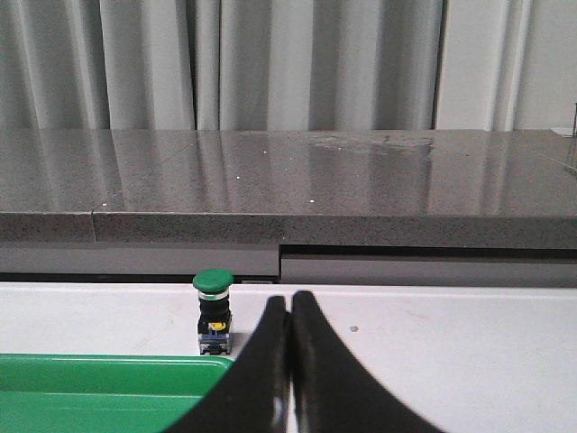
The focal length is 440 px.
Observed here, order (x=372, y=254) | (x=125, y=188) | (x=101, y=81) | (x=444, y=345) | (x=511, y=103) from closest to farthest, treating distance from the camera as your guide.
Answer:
1. (x=444, y=345)
2. (x=372, y=254)
3. (x=125, y=188)
4. (x=511, y=103)
5. (x=101, y=81)

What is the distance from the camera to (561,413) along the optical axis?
36.6 centimetres

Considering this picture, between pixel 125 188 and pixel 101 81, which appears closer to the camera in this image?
pixel 125 188

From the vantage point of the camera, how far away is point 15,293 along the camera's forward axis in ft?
1.805

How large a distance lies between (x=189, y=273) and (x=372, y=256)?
238 mm

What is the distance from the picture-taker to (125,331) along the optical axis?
1.564 feet

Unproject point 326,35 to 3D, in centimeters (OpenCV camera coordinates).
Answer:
(9.9, -40.8, 106.8)

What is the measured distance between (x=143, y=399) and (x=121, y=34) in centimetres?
93.6

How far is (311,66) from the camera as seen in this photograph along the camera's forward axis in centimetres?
106.9

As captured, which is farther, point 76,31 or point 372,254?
point 76,31

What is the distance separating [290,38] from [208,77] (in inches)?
8.63

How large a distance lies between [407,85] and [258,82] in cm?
36.8

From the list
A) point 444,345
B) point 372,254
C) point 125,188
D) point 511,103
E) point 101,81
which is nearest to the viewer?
point 444,345

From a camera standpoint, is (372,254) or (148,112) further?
(148,112)

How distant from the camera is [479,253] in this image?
553 millimetres

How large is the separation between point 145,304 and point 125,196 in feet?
0.524

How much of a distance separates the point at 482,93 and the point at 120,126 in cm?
89.8

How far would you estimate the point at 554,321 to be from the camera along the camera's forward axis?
0.489m

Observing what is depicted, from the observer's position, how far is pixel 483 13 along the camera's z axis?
1005mm

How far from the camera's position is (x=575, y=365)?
0.422 meters

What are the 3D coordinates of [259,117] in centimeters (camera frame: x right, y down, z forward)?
(-6.9, -23.0, 115.4)

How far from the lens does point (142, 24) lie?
3.518ft

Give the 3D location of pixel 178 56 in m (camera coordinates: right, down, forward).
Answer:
(-0.255, -0.358, 1.067)
